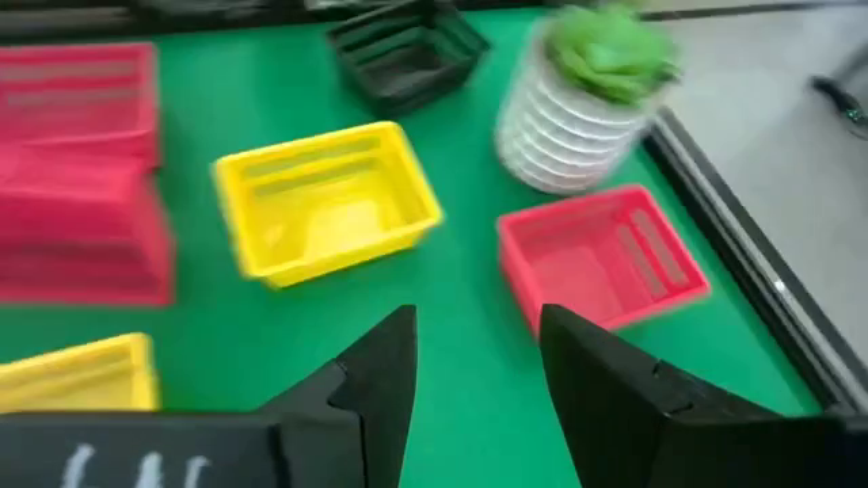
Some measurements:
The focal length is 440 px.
How far is the white ribbed plant pot at (577,115) from me, looking through this camera? The distance from the camera to the white ribbed plant pot at (577,115) is 35.4 cm.
Follow the gripper's pointing line: does it get within 5 cm of the white ribbed plant pot at (577,115)? No
What is the fingertip distance to the red perforated plastic basket at (605,265)? The Euclidean distance from the gripper fingertips to the red perforated plastic basket at (605,265) is 33.9 cm.
